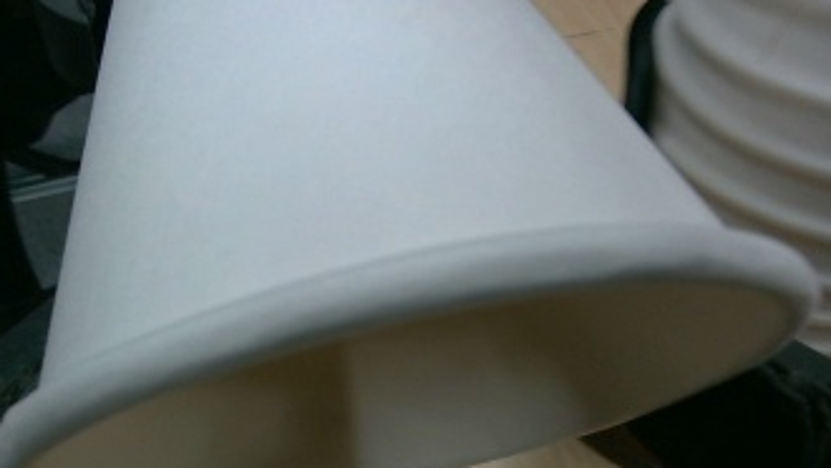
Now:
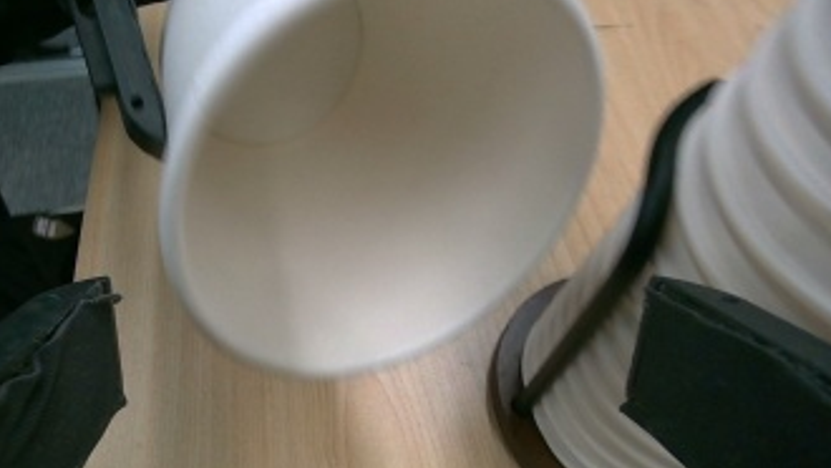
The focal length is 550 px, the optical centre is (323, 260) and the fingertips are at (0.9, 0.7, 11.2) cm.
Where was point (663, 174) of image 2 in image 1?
[642, 59]
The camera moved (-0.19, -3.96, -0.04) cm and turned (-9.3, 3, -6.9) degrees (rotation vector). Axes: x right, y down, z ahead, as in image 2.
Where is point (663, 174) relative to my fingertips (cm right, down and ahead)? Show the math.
Same point in image 1: (642, 59)
Lens distortion: small
Without the rotation = (642, 59) rotated by (9.3, -3, 6.9) degrees = (653, 0)
Parallax in y = 0 - 174 = -174 px
Pixels from centre = 0 - 260 = -260 px
Depth = (focal length * move down - pixels from centre * move ahead) / parallax = (550 * (-3.96) - (-260) * (-0.04)) / (-174) = (-2178 - 10.4) / (-174) = -2188.4 / (-174) = 12.6 cm
Right of the camera = (x - centre x) * depth / focal length = (663 - 323) * 12.6 / 550 = 7.8 cm
Down from the camera = (y - centre y) * depth / focal length = (174 - 260) * 12.6 / 550 = -2.0 cm
From the fingertips = (right, down, depth) - fingertips = (7.8, -2.0, 12.6) - (0.9, 0.7, 11.2) = (6.9, -2.7, 1.4) cm
Between the fingers? no
